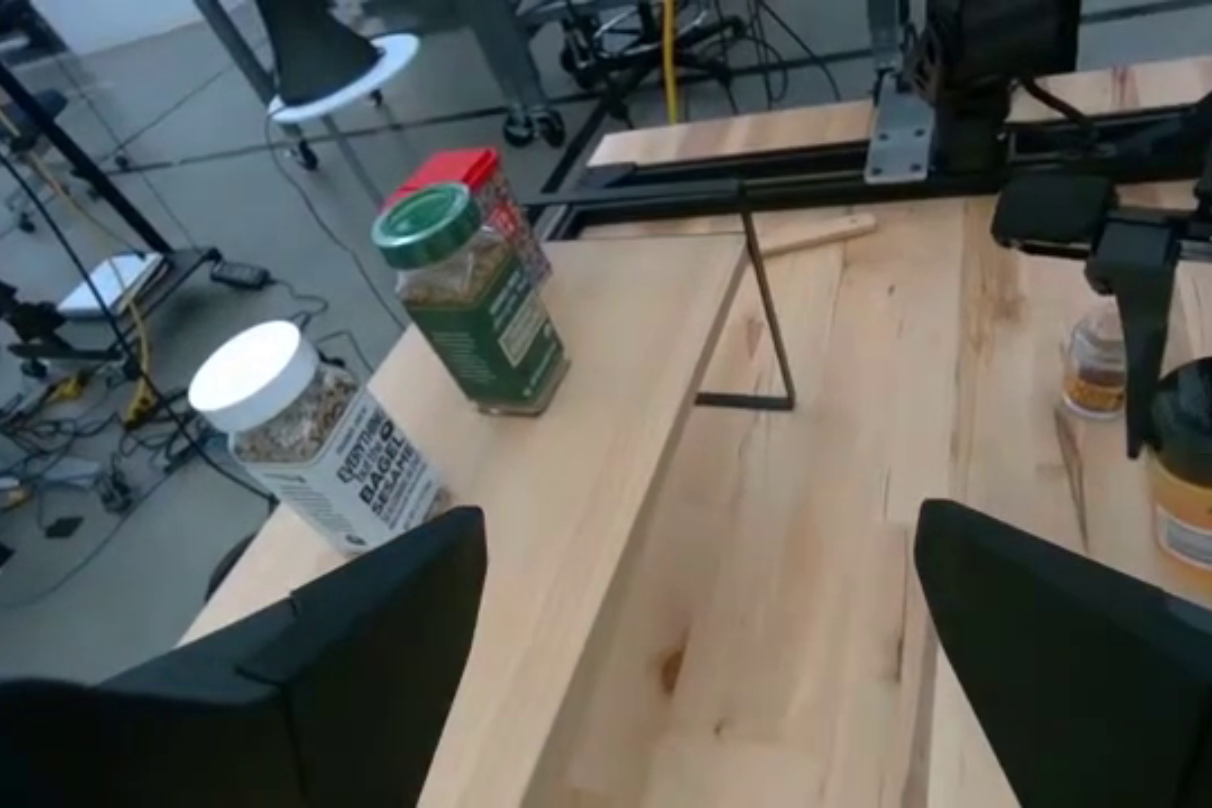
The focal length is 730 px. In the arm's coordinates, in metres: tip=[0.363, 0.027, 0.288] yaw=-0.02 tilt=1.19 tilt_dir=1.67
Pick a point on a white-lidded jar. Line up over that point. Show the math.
White-lidded jar: at (322, 447)
Where the gripper would land: below the image
Gap right in the image: about -0.153 m
Gap up in the image: about 0.118 m
Image right, in the arm's axes = (cos(yaw), sin(yaw)) = (cos(-0.02), sin(-0.02)) = (1.000, -0.020)
Image up, in the arm's axes = (-sin(yaw), cos(yaw)) = (0.020, 1.000)
Move = gap right * image right + gap up * image up = -0.153 * (1.000, -0.020) + 0.118 * (0.020, 1.000) = (-0.151, 0.121) m
New position = tip + move = (0.363, 0.027) + (-0.151, 0.121) = (0.212, 0.148) m
Length of the move = sqrt((-0.151)^2 + 0.121^2) = 0.193 m
Lined up to begin with (within 0.02 m)? 0.193 >= 0.02, so no
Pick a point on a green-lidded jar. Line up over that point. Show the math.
Green-lidded jar: at (467, 290)
Where the gripper would land: below the image
Gap right in the image: about -0.105 m
Gap up in the image: about 0.189 m
Image right, in the arm's axes = (cos(yaw), sin(yaw)) = (cos(-0.02), sin(-0.02)) = (1.000, -0.020)
Image up, in the arm's axes = (-sin(yaw), cos(yaw)) = (0.020, 1.000)
Move = gap right * image right + gap up * image up = -0.105 * (1.000, -0.020) + 0.189 * (0.020, 1.000) = (-0.101, 0.191) m
New position = tip + move = (0.363, 0.027) + (-0.101, 0.191) = (0.262, 0.218) m
Length of the move = sqrt((-0.101)^2 + 0.191^2) = 0.216 m
Lined up to begin with (within 0.02 m)? 0.216 >= 0.02, so no
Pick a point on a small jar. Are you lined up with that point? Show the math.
Small jar: at (1096, 366)
Where the gripper would land: below the image
Gap right in the image: about 0.187 m
Gap up in the image: about 0.250 m
Image right, in the arm's axes = (cos(yaw), sin(yaw)) = (cos(-0.02), sin(-0.02)) = (1.000, -0.020)
Image up, in the arm's axes = (-sin(yaw), cos(yaw)) = (0.020, 1.000)
Move = gap right * image right + gap up * image up = 0.187 * (1.000, -0.020) + 0.250 * (0.020, 1.000) = (0.192, 0.246) m
New position = tip + move = (0.363, 0.027) + (0.192, 0.246) = (0.555, 0.273) m
Length of the move = sqrt(0.192^2 + 0.246^2) = 0.312 m
Lined up (within 0.02 m)? 0.312 >= 0.02, so no
